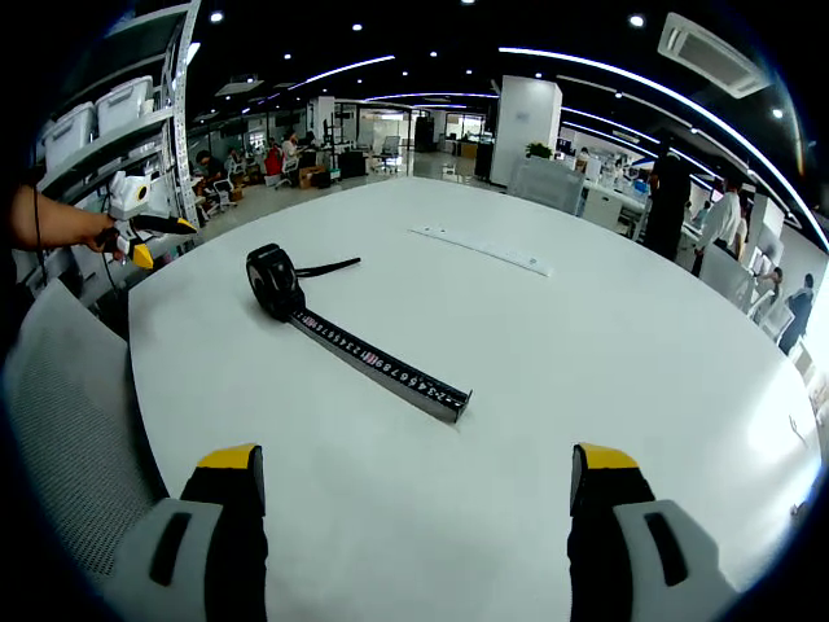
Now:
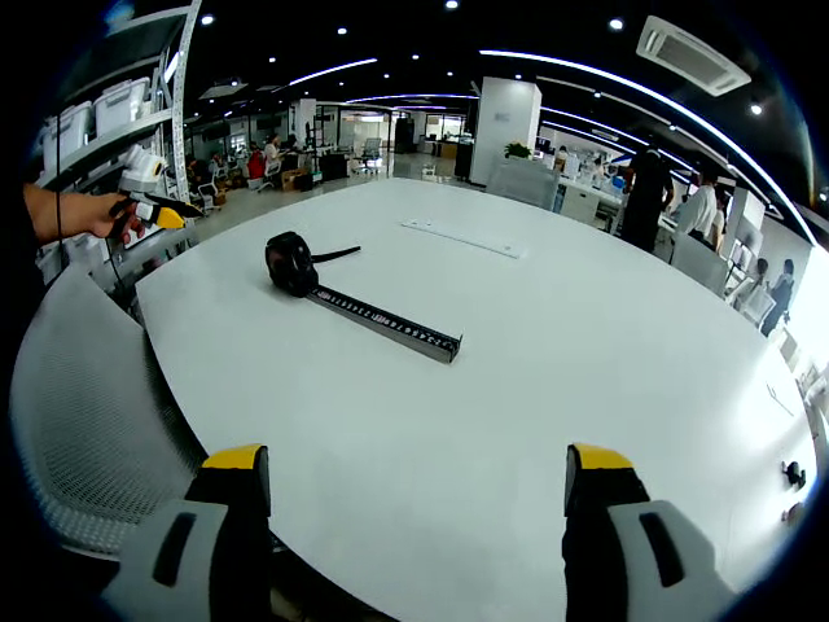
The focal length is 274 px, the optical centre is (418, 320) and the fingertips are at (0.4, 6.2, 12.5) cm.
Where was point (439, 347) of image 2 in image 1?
[442, 403]
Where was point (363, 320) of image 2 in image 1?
[351, 359]
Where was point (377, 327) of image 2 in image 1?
[367, 369]
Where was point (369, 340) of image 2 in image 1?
[357, 384]
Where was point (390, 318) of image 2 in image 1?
[384, 358]
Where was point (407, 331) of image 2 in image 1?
[403, 378]
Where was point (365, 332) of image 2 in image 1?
[353, 374]
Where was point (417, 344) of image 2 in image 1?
[415, 396]
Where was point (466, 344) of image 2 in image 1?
[474, 402]
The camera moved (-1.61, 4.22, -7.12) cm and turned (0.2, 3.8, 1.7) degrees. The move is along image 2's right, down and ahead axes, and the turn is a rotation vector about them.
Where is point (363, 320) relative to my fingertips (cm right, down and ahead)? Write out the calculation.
Same point in image 1: (351, 359)
Lens distortion: small
With the camera's turn undone = (351, 359) rotated by (-0.2, -3.8, -1.7) degrees = (333, 363)
Shift in y = 363 - 320 = 43 px
Pixels from centre = 363 - 320 = 43 px
Depth = (focal length · move down - pixels from centre · move ahead) / shift = (274 · 4.22 - 43 · (-7.12)) / 43 = (1156.28 - (-306.16)) / 43 = 1462.44 / 43 = 34.0 cm
Right of the camera = (x - centre x) · depth / focal length = (363 - 418) · 34.0 / 274 = -6.8 cm
Down from the camera = (y - centre y) · depth / focal length = (320 - 320) · 34.0 / 274 = 0.0 cm
Offset = (right, down, depth) - fingertips = (-6.8, 0.0, 34.0) - (0.4, 6.2, 12.5) = (-7.2, -6.2, 21.5) cm
If I closed now, would that point be between the fingertips? no
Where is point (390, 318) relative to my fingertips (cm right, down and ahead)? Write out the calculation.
Same point in image 1: (384, 358)
Lens distortion: small
With the camera's turn undone = (384, 358) rotated by (-0.2, -3.8, -1.7) degrees = (367, 361)
Shift in y = 361 - 318 = 43 px
Pixels from centre = 361 - 320 = 41 px
Depth = (focal length · move down - pixels from centre · move ahead) / shift = (274 · 4.22 - 41 · (-7.12)) / 43 = (1156.28 - (-291.92)) / 43 = 1448.2 / 43 = 33.7 cm
Right of the camera = (x - centre x) · depth / focal length = (390 - 418) · 33.7 / 274 = -3.4 cm
Down from the camera = (y - centre y) · depth / focal length = (318 - 320) · 33.7 / 274 = -0.2 cm
Offset = (right, down, depth) - fingertips = (-3.4, -0.2, 33.7) - (0.4, 6.2, 12.5) = (-3.8, -6.4, 21.2) cm
If I closed now, would that point be between the fingertips? no
